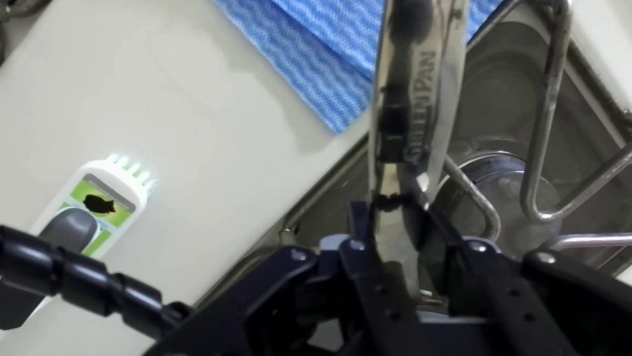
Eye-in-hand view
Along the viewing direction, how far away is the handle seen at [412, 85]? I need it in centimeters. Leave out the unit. 13.8
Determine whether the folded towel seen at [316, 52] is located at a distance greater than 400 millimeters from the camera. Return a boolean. false
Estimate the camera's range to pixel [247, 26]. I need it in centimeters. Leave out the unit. 21.9
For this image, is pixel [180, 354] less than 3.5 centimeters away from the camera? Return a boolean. false
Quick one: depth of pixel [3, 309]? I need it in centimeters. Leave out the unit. 19.1
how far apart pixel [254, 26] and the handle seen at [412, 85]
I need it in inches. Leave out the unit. 4.6
